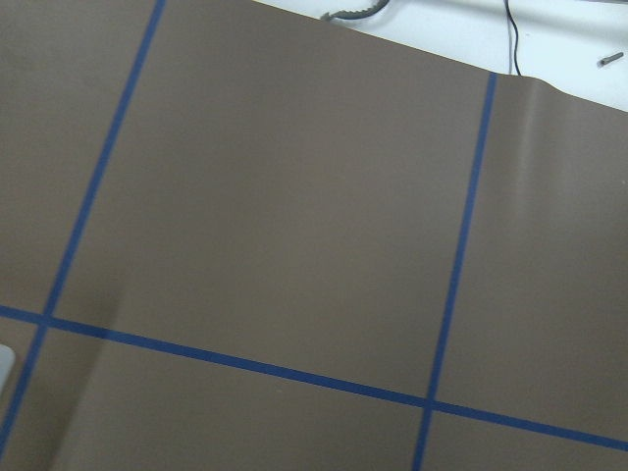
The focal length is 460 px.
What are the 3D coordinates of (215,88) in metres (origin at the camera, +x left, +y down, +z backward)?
(0.106, -0.161, -0.491)

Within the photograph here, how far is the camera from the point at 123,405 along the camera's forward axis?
0.42 meters

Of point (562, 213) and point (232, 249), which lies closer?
point (232, 249)

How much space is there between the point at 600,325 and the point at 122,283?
50.9cm

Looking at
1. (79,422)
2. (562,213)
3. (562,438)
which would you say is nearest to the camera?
(79,422)

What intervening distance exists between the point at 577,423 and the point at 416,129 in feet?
1.18

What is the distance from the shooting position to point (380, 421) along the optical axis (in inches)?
17.86

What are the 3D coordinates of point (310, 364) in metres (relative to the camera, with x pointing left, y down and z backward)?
(0.004, 0.126, -0.455)

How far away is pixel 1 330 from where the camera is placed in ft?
1.40

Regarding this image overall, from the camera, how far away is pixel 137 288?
0.44 m

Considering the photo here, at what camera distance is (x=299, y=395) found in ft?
1.45

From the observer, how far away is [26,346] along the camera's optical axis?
1.387 ft

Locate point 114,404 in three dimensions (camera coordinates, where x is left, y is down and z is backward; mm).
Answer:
(183, 152, -417)

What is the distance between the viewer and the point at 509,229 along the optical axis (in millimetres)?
508

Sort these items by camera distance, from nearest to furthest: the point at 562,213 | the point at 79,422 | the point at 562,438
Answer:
the point at 79,422, the point at 562,438, the point at 562,213

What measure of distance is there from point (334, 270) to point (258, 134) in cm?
16.5

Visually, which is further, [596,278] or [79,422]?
[596,278]

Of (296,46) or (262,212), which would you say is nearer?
(262,212)

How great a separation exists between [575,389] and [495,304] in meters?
0.12

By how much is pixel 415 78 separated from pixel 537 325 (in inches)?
12.04

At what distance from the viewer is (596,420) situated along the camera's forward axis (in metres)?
0.49

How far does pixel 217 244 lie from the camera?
1.510ft

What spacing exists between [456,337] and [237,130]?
1.041ft
